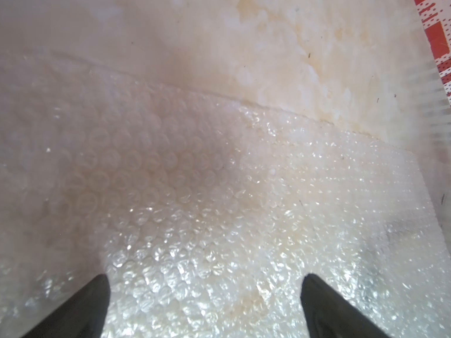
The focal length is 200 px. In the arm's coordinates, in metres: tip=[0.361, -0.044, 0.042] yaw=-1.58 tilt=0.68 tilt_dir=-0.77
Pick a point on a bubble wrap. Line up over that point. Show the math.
Bubble wrap: pixel (194, 198)
Going straight down, the gripper lands at: (179, 260)
Gap right in the image ≈ 0.010 m
Gap up in the image ≈ 0.036 m
Image right, in the arm's axes = (cos(yaw), sin(yaw)) = (cos(-1.58), sin(-1.58)) = (-0.009, -1.000)
Image up, in the arm's axes = (-sin(yaw), cos(yaw)) = (1.000, -0.009)
Move = gap right × image right + gap up × image up = 0.010 × (-0.009, -1.000) + 0.036 × (1.000, -0.009) = (0.036, -0.010) m
Target = tip + move = (0.361, -0.044) + (0.036, -0.010) = (0.397, -0.054) m
Distance to move = √(0.036² + (-0.010)²) = 0.037 m
Lined up already (within 0.02 m)? 0.037 ≥ 0.02, so no
